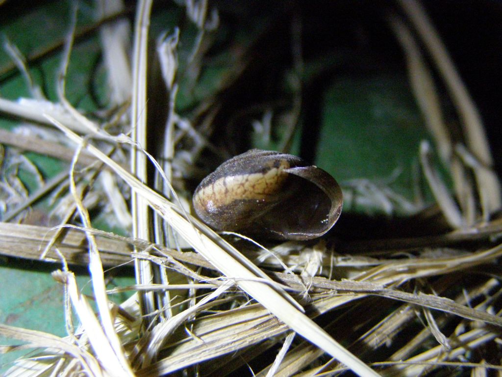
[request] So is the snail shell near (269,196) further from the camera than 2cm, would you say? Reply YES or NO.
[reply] YES.
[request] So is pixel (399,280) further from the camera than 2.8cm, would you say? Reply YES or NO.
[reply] YES.
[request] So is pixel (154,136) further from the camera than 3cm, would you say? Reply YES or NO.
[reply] YES.
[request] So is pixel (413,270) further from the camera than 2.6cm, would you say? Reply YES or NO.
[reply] YES.
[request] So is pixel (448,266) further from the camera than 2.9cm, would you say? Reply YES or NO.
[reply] YES.
